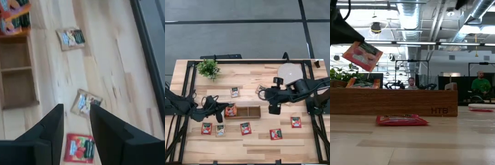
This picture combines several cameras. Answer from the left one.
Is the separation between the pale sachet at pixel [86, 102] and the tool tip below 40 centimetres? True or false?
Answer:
True.
